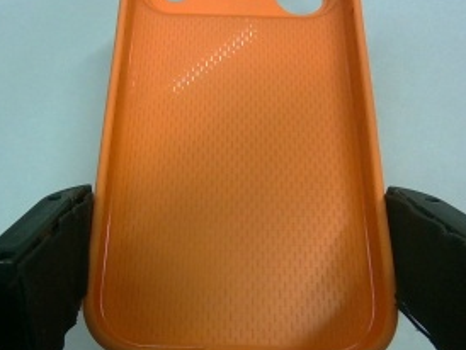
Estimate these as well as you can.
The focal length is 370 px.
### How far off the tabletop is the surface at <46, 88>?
about 0 cm

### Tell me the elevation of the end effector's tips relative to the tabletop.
about 4 cm

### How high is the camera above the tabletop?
about 15 cm

